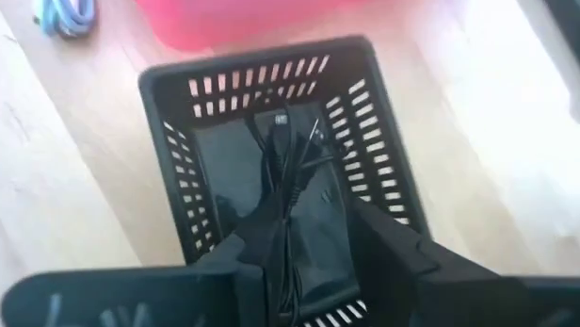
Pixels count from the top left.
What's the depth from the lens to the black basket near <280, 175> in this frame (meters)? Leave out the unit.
0.180
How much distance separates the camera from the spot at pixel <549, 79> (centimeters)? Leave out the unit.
26.3
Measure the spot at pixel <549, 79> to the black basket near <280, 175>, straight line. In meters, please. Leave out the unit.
0.256
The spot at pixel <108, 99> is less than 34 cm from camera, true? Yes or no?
yes
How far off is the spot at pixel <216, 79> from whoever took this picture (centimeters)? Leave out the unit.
14.1
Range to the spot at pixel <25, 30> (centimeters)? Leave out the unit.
16.1
